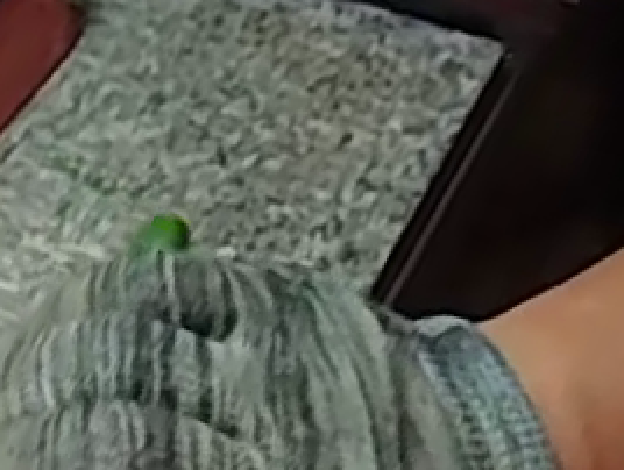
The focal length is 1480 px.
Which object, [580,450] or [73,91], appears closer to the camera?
[580,450]

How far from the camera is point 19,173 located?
0.528m

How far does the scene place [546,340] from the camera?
0.307 metres

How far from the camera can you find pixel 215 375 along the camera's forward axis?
236 mm

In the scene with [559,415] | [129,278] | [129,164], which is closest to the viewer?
[129,278]

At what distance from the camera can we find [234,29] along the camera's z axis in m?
0.582

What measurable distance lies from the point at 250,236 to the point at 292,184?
0.089ft

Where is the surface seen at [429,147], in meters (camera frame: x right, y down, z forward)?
(0.042, -0.031, 0.539)

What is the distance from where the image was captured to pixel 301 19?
584 millimetres

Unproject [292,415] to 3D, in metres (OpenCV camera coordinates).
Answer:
(-0.003, 0.029, 0.240)

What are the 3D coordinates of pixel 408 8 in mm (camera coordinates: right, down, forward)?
(38, -89, 591)

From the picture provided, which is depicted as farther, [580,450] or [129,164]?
[129,164]

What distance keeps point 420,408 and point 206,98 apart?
303mm

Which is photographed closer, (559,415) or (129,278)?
(129,278)

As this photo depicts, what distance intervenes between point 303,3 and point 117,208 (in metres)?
0.127

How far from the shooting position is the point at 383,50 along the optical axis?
0.573 metres

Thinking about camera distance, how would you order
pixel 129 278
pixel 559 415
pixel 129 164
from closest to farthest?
pixel 129 278, pixel 559 415, pixel 129 164

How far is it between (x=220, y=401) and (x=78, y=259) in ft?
0.918

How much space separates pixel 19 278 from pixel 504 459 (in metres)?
0.257

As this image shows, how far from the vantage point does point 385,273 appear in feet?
1.655

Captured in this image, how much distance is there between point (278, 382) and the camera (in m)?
0.242

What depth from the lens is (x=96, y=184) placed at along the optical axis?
0.525 metres

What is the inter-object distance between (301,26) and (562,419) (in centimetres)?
31.2
